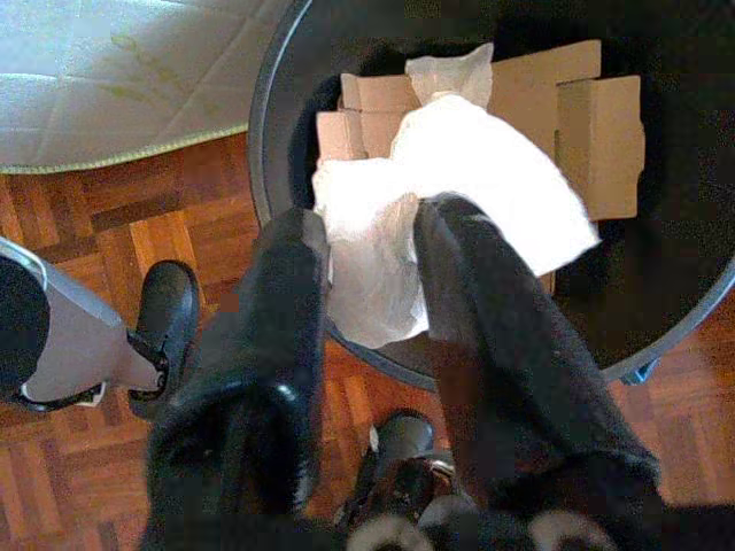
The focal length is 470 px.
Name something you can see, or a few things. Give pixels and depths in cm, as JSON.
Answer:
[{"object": "bin", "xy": [270, 126], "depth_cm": 27.4}, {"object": "crumpled white paper", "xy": [466, 173], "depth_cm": 10.7}]

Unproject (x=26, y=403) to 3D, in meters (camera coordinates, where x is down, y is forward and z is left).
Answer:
(0.089, 0.307, 0.226)

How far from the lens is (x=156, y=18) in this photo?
11.32 inches

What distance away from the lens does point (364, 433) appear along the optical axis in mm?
597

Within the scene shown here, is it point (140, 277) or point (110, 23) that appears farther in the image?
point (140, 277)

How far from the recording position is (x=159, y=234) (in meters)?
0.61

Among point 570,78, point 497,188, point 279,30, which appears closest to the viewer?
point 497,188

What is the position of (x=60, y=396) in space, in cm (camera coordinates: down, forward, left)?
(9.1, 33.0, 21.9)

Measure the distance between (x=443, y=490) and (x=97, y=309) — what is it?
288mm

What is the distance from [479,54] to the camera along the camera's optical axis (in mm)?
332

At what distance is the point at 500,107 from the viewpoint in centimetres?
33.2

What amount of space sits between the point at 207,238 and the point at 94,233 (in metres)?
0.16

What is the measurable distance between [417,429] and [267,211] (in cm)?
38.7

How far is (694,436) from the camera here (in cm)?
57.3

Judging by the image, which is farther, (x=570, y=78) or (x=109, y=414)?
(x=109, y=414)

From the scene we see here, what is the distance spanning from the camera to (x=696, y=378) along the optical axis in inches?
22.33

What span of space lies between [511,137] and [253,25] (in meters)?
0.27

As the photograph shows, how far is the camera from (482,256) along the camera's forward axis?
68 mm
